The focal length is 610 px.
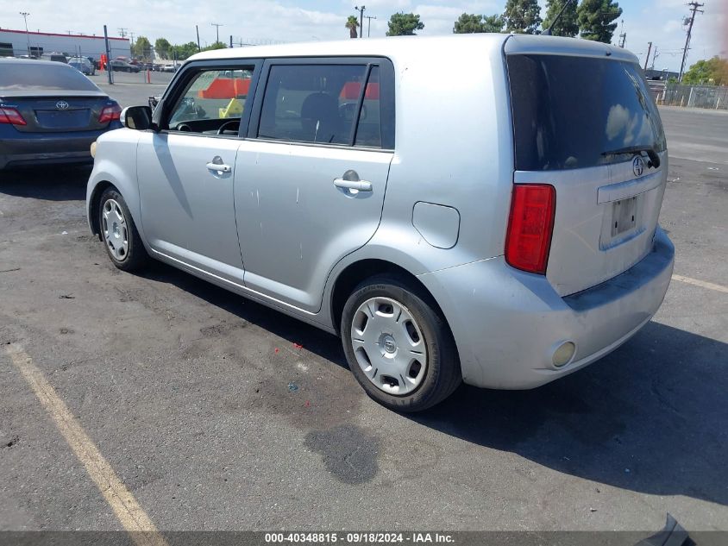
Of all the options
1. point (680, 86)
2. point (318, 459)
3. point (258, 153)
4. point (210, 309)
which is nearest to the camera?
point (318, 459)

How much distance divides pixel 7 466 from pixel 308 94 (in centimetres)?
242

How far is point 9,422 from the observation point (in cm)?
308

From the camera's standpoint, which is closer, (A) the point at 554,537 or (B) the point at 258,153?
(A) the point at 554,537

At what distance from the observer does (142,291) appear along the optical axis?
4881 millimetres

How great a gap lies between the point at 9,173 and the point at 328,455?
27.4 ft

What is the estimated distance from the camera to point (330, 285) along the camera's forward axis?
11.1ft

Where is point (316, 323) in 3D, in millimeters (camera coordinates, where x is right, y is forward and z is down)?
(-286, 3642, 299)

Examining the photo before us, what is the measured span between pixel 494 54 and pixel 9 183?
8052mm

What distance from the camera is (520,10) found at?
65.1 meters

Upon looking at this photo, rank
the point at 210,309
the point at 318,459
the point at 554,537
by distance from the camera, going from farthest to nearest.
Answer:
the point at 210,309 → the point at 318,459 → the point at 554,537

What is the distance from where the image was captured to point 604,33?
54.9 meters

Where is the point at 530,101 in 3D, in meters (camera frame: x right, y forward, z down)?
(0.72, 2.64, -0.74)

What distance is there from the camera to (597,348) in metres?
2.99

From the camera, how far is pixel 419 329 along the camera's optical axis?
2.99m

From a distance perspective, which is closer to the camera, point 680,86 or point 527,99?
point 527,99

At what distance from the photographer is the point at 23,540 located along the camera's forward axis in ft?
7.70

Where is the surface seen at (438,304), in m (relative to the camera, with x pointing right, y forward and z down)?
(0.35, 2.85, 0.15)

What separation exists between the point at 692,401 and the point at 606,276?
1.04 meters

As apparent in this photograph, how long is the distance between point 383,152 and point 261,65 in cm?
127

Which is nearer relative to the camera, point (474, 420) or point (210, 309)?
point (474, 420)

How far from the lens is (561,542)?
2.40 metres

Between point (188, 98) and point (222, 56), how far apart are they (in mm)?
554
